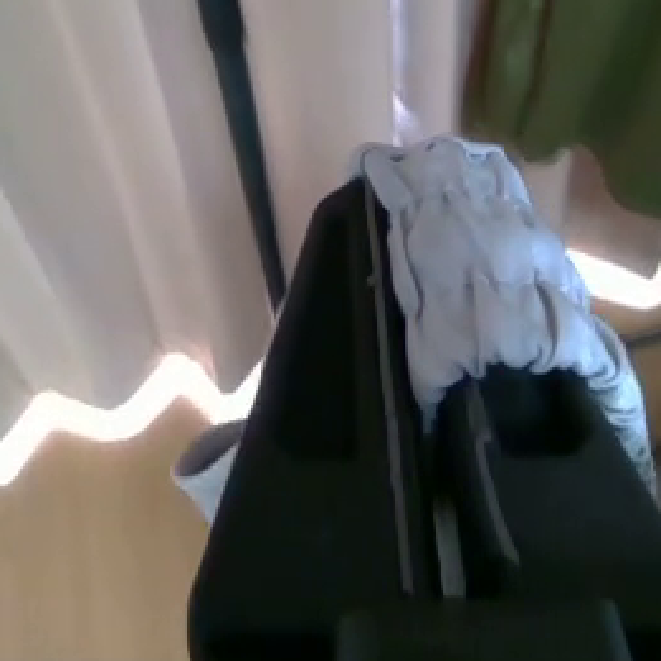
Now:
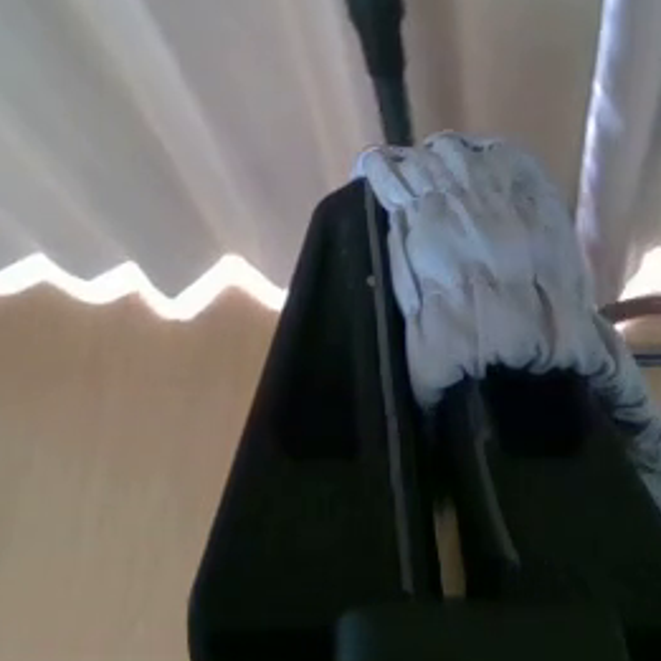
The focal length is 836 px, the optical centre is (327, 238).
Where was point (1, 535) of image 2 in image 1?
out of view
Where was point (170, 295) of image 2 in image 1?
out of view
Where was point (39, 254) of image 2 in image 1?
out of view
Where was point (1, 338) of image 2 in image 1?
out of view
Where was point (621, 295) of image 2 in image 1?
hidden
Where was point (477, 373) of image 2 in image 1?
on the gripper
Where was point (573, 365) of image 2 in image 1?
on the gripper
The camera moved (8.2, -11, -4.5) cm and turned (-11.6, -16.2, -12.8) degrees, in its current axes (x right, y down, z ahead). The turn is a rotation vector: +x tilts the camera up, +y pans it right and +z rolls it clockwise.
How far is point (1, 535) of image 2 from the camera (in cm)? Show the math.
Same point in image 1: out of view, so can't triangulate
Depth ≈ 126.5 cm
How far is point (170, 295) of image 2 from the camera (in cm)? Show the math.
Same point in image 1: out of view, so can't triangulate
Depth ≈ 135.7 cm
